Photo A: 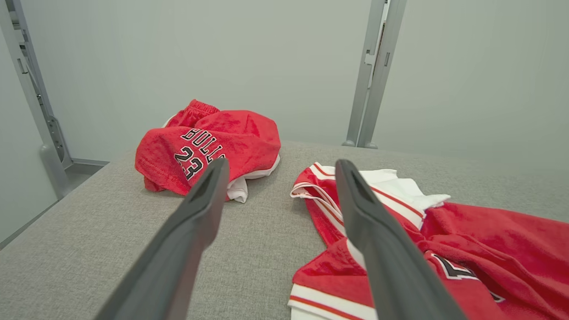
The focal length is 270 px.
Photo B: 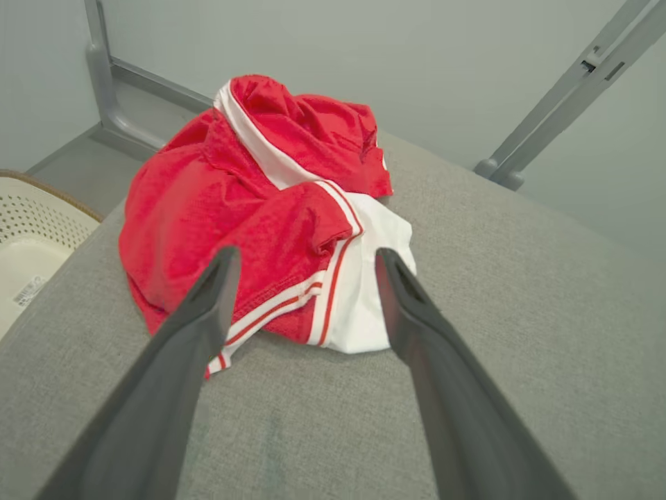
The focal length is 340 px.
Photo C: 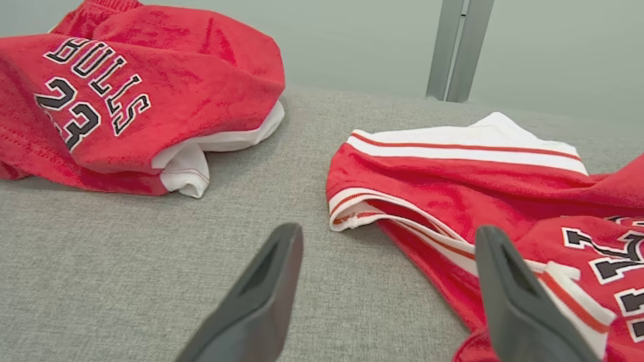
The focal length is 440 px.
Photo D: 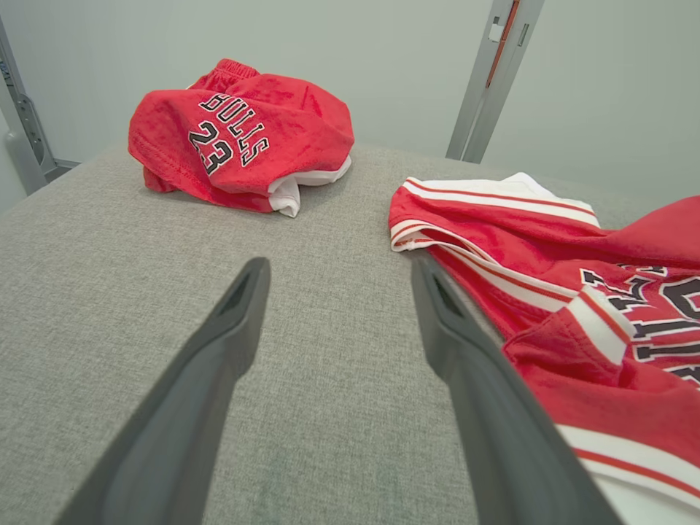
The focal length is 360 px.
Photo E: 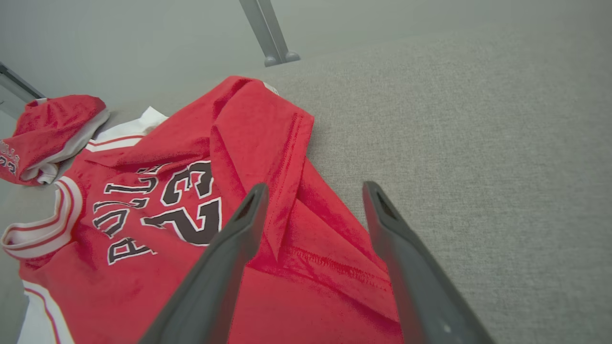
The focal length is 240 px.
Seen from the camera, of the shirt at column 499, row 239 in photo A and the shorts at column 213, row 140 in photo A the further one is the shorts.
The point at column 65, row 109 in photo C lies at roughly 25.5 cm from the camera.
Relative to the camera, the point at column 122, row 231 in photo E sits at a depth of 21.3 cm.
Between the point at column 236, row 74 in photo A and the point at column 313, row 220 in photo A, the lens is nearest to the point at column 313, row 220 in photo A.
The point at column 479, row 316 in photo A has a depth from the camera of 20.2 cm.
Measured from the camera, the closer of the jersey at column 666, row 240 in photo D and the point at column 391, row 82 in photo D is the jersey at column 666, row 240 in photo D.
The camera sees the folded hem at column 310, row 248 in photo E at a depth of 16.6 cm.
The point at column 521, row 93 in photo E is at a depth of 20.6 cm.
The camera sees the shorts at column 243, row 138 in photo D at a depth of 26.5 cm.
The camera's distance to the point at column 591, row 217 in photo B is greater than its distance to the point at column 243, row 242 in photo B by 59.0 cm.
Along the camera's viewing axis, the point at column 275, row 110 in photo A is 79.5 cm out.
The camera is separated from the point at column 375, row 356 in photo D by 20.2 cm.
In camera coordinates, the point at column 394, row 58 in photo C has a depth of 71.8 cm.
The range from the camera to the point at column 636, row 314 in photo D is 22.1 cm.
